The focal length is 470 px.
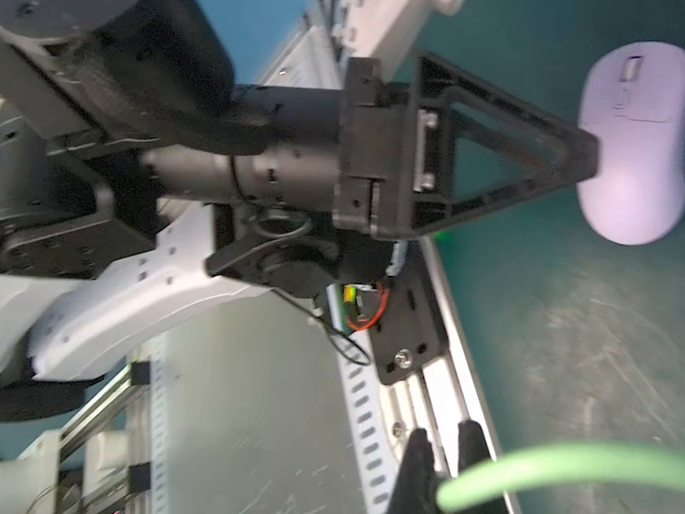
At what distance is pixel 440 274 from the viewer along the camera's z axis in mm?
367

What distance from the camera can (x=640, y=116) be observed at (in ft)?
0.74

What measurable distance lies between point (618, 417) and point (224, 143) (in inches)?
9.68

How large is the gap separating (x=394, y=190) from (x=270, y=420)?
0.39 metres

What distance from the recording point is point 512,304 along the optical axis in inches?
12.41

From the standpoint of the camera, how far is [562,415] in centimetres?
28.1

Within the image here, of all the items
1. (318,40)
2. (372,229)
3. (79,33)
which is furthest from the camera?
(318,40)

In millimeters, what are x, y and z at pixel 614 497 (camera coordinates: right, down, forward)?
(151, 123, 255)

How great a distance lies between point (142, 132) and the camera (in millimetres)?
196

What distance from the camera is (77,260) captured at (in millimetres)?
247

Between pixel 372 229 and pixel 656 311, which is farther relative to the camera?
pixel 656 311

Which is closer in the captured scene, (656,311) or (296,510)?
(656,311)

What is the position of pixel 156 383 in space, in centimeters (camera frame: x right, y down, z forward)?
(-24.3, 15.4, 74.1)

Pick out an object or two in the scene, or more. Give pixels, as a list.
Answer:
- green cable [633,465]

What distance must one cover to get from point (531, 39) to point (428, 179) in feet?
0.76

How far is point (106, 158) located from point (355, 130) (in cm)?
11.0

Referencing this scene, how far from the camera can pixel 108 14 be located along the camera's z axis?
0.15 meters

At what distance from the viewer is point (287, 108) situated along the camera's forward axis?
0.672 feet
